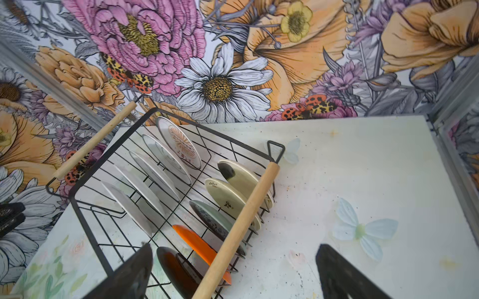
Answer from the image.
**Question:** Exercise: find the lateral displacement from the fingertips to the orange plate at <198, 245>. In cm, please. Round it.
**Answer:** 6 left

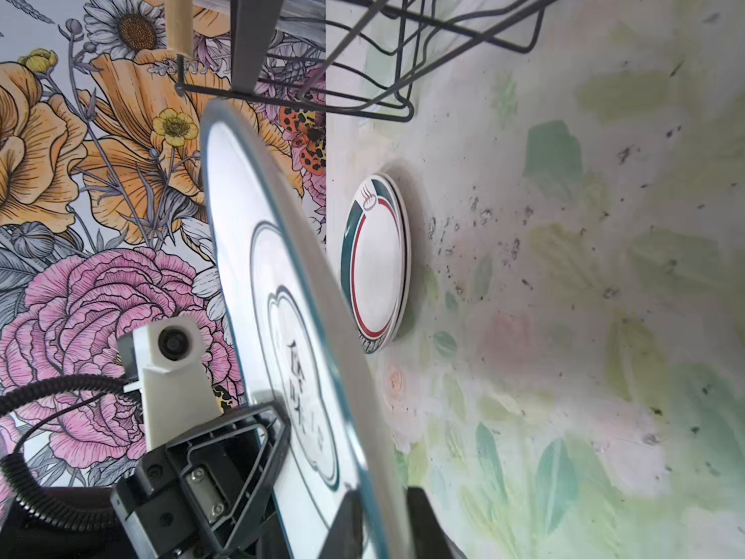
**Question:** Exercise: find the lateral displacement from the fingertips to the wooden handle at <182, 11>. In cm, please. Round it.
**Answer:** 14 left

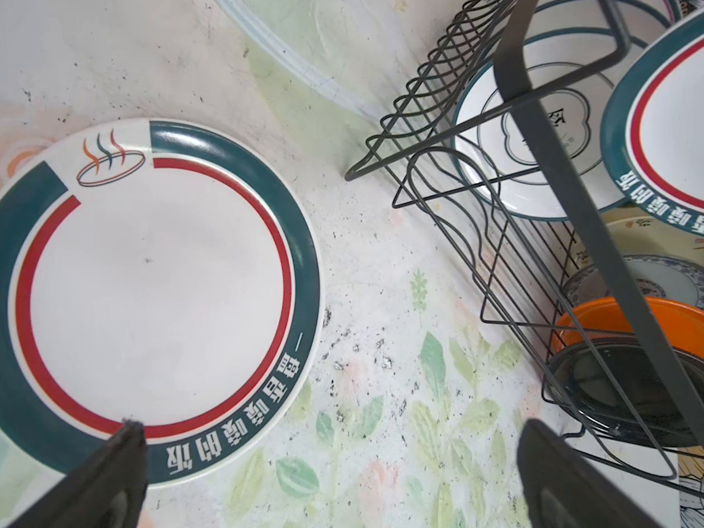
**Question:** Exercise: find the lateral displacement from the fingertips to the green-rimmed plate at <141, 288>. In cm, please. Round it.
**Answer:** 11 left

